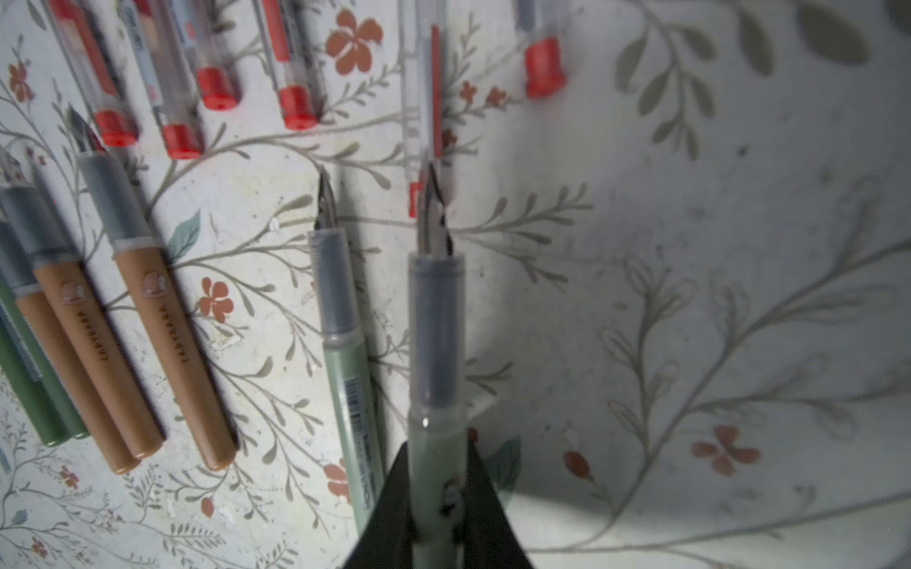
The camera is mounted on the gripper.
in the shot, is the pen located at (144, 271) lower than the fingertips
No.
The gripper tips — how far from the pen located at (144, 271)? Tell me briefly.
Measured from the fingertips, the pen located at (144, 271) is 11.4 cm away.
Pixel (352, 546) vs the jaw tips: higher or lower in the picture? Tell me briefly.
In the picture, pixel (352, 546) appears lower than the jaw tips.
